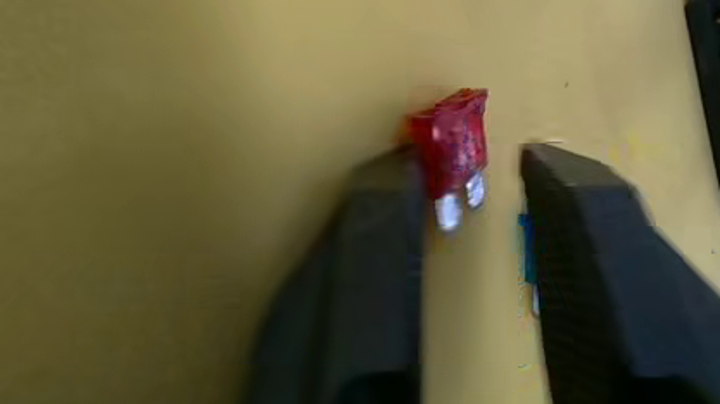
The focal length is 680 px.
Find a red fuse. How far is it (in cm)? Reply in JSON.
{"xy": [449, 144], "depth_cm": 9.6}
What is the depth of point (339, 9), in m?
0.09
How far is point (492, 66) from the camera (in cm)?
12.4
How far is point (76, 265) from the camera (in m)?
0.06
